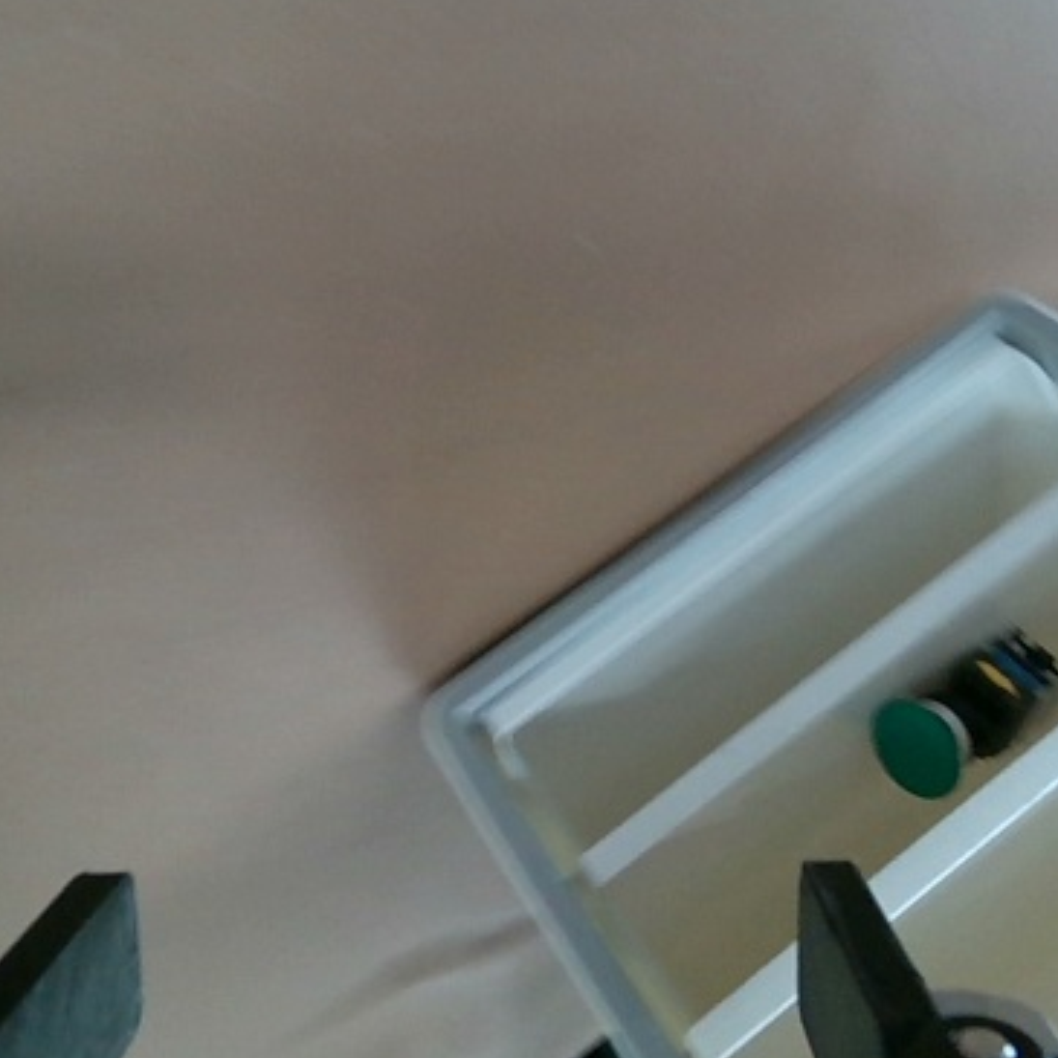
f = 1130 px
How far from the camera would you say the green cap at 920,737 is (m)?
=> 0.424 meters
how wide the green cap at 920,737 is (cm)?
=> 3.5 centimeters
